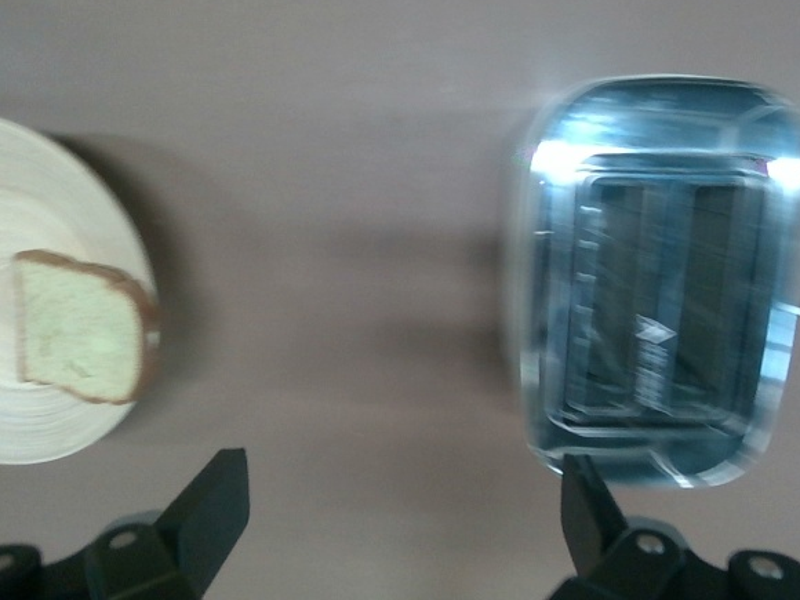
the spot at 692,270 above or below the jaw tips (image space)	above
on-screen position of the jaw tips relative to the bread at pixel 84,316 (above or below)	below
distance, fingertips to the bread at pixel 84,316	423 millimeters
